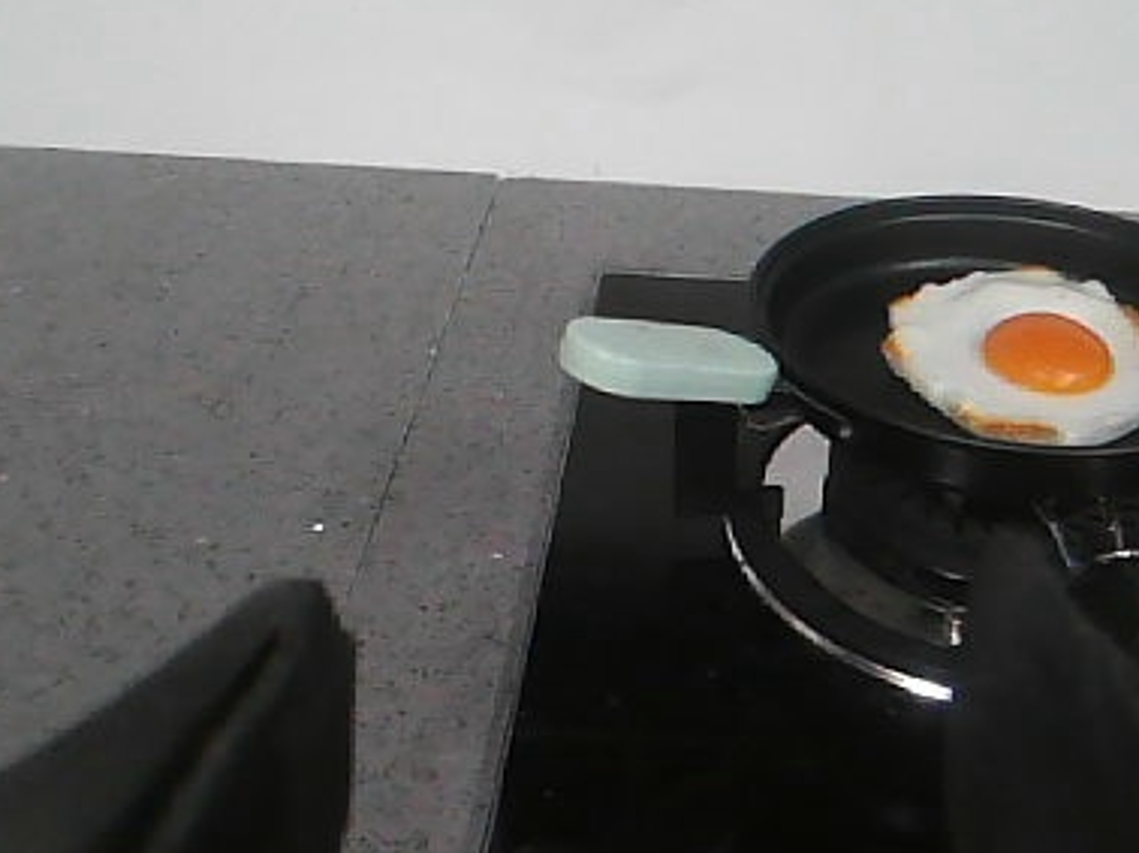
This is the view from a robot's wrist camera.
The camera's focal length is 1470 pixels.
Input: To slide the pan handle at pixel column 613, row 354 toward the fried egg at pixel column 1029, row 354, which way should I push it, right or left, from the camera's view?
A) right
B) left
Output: A
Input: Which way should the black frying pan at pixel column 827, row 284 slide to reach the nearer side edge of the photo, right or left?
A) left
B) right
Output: B
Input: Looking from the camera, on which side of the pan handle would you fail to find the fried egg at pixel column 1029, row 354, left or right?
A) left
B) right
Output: A
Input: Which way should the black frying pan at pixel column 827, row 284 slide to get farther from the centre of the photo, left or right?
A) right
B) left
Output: A
